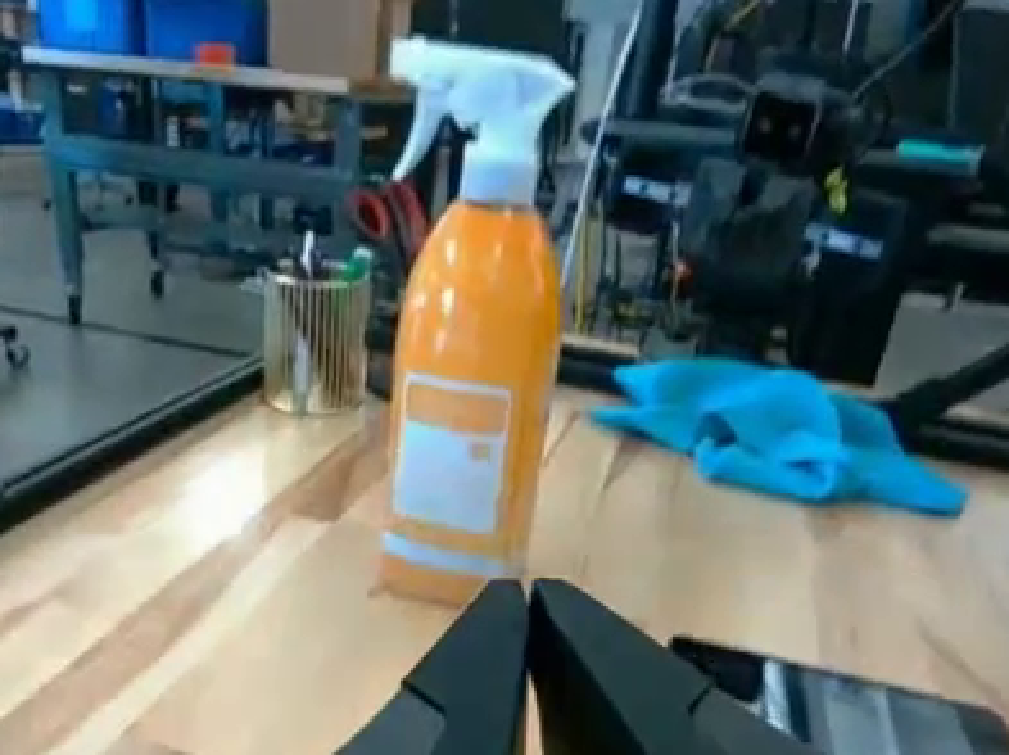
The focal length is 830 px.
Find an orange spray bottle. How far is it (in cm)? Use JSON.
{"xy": [478, 337], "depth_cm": 36.1}
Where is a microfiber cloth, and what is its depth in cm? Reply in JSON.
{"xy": [774, 435], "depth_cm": 65.5}
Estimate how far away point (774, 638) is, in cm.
42.7
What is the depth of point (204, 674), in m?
0.369
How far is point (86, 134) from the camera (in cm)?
331.5
